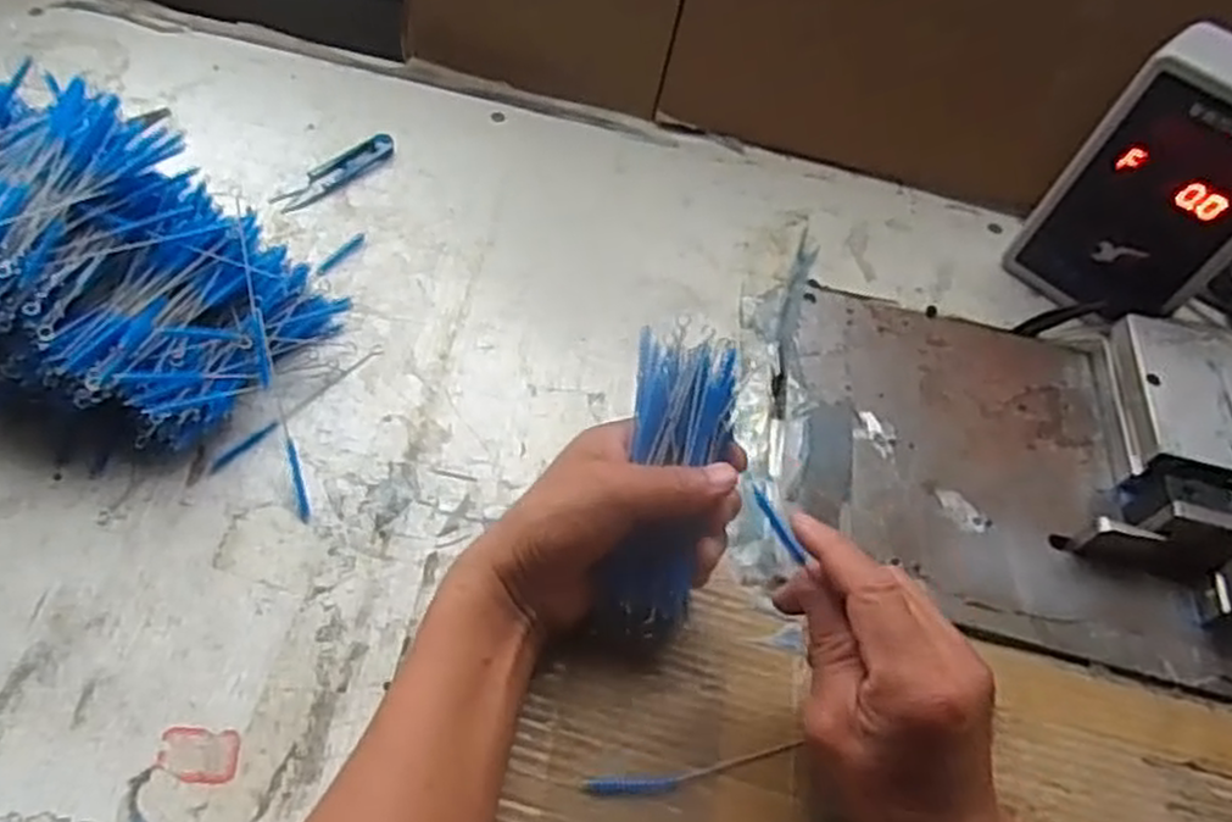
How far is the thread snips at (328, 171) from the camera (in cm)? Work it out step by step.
Edge pixels: (278, 208), (394, 141)
Real span ≈ 9.7 cm
Span in the image = sqrt((394 - 278)^2 + (208 - 141)^2) = 134 px
Focal length ≈ 900 px
Depth = focal length * real span / span in the image = 900 * 9.7 / 134 = 65.1 cm
